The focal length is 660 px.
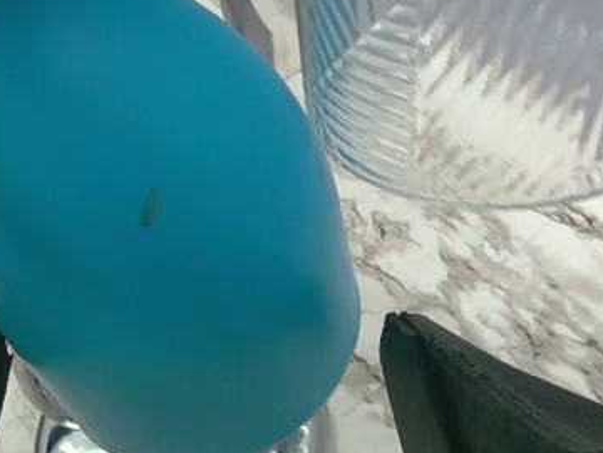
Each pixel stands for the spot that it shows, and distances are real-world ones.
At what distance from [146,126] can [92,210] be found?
0.051ft

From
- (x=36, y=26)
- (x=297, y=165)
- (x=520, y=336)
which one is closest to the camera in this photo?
(x=36, y=26)

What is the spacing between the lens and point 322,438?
1.051ft

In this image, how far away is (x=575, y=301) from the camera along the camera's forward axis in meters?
0.364

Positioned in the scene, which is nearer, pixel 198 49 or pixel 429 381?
pixel 198 49

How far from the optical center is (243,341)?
117mm

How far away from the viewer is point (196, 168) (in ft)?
0.336

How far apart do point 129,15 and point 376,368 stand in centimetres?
27.3

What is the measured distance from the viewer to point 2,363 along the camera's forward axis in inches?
5.44

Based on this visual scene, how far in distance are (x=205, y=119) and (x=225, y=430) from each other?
0.065 metres

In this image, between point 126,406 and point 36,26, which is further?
point 126,406

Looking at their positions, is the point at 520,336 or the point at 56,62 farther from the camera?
the point at 520,336

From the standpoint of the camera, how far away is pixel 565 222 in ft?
1.303

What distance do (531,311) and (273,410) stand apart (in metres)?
0.260

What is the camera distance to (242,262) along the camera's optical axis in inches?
4.31

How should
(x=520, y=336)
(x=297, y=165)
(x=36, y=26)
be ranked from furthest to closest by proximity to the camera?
(x=520, y=336)
(x=297, y=165)
(x=36, y=26)

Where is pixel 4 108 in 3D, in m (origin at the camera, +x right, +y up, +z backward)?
(-0.046, 0.018, -0.097)

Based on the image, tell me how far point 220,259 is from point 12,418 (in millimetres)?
284

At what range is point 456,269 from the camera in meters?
0.380

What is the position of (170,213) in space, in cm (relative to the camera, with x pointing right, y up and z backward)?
(-2.1, 0.2, -10.2)

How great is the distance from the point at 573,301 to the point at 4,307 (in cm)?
32.0

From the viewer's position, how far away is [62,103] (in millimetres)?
96

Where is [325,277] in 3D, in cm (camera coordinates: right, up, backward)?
(0.4, -1.0, -12.6)
